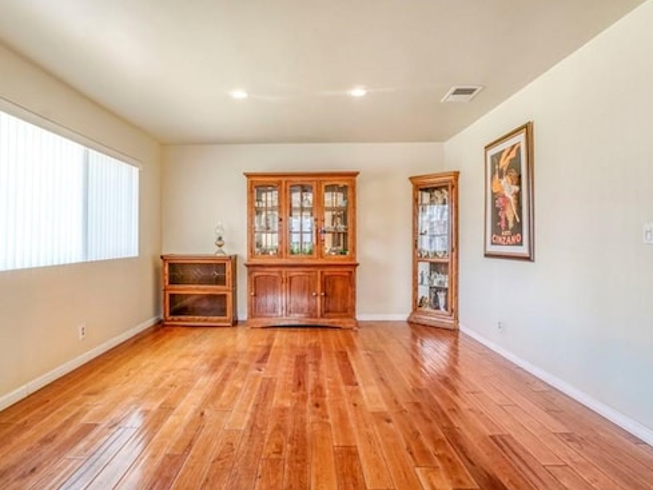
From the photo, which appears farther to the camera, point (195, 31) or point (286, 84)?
point (286, 84)

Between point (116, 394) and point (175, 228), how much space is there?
9.12ft

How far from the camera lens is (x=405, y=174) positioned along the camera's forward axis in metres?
5.09

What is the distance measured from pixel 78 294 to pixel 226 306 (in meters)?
1.82

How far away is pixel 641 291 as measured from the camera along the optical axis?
7.32 ft

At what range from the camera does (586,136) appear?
2.61 meters

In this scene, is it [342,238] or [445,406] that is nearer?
[445,406]

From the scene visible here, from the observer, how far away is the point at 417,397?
8.87 feet

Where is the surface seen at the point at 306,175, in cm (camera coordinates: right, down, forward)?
(-27, -89, 466)

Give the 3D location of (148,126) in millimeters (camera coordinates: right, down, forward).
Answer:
(-2055, -1372, 4060)

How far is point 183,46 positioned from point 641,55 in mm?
2732

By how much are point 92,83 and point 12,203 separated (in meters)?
1.18

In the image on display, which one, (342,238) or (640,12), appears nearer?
(640,12)

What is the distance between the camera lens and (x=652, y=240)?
7.10 feet

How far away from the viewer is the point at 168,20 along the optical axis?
2065 millimetres

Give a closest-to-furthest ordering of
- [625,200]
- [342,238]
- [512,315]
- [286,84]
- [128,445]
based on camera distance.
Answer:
[128,445] < [625,200] < [286,84] < [512,315] < [342,238]

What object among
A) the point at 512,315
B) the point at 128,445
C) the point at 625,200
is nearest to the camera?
the point at 128,445

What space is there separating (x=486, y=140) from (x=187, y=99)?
305 cm

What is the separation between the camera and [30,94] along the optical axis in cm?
248

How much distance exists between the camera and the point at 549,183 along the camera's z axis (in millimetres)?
3010

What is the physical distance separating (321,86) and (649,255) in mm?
2454

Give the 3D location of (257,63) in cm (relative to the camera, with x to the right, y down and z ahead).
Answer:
(-51, -132, 261)

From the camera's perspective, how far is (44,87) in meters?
2.63
